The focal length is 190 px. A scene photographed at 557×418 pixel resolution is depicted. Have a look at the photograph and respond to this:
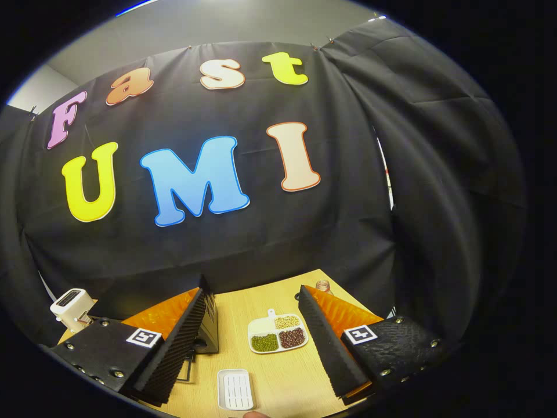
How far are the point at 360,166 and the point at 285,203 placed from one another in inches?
14.41

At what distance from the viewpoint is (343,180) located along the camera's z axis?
70.9 centimetres

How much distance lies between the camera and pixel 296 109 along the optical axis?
2.130 ft

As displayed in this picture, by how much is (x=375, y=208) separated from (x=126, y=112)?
3.596 feet

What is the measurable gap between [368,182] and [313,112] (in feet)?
1.28

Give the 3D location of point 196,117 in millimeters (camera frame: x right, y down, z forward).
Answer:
(-275, -374, 538)

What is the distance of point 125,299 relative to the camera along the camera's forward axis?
0.47 metres

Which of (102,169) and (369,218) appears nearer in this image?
(102,169)

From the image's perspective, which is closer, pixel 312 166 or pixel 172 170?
pixel 172 170

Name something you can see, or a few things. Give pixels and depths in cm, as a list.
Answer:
- divided white plate [278,334]: 38.8 cm

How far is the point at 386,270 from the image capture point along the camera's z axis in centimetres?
73.1

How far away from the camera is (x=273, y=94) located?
61.9cm

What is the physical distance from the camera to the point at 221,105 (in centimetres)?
56.3

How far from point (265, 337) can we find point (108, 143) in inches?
34.99

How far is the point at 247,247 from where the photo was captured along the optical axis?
24.90 inches

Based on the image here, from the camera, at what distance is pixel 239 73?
22.61 inches

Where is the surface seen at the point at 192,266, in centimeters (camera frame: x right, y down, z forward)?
(-29.5, 23.0, 57.5)
